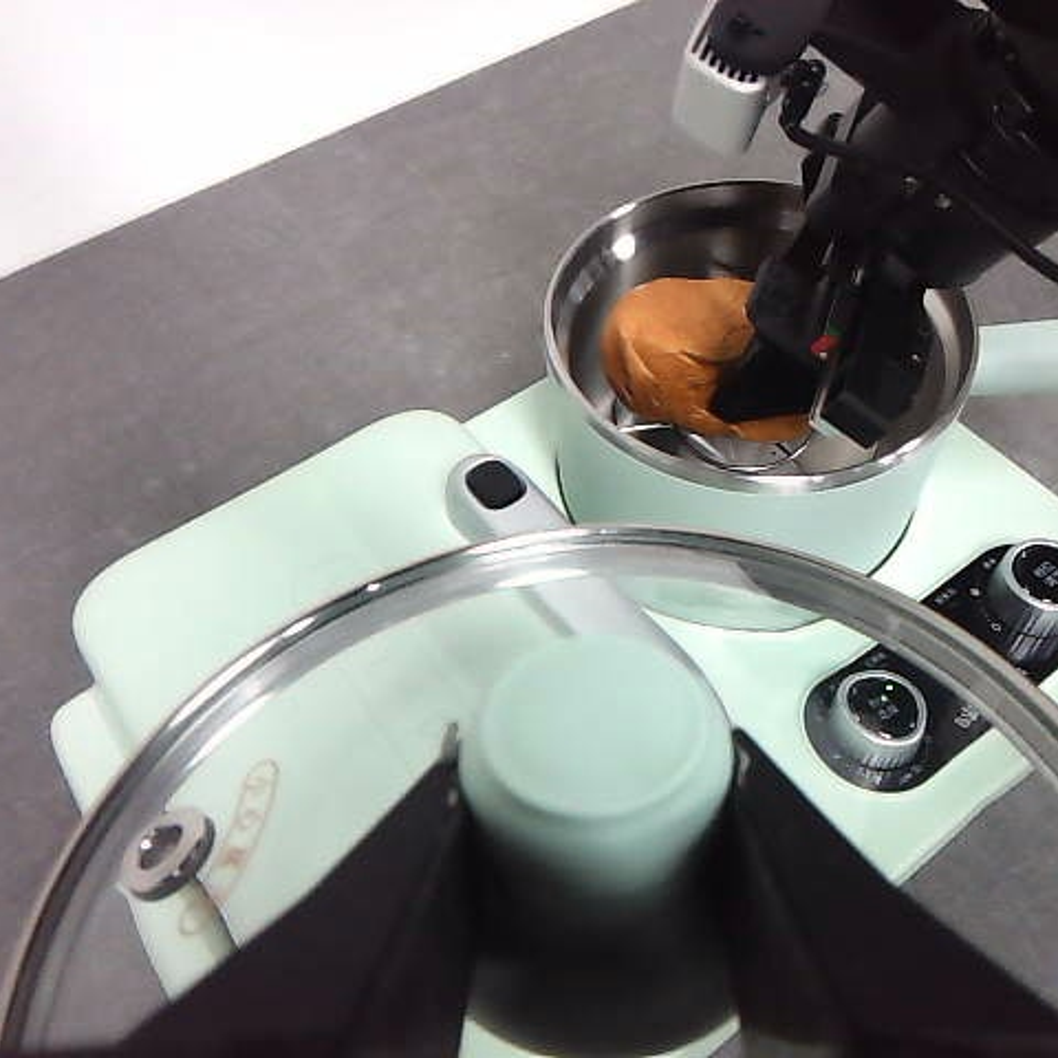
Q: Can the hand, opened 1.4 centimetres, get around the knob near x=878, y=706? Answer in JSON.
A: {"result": false}
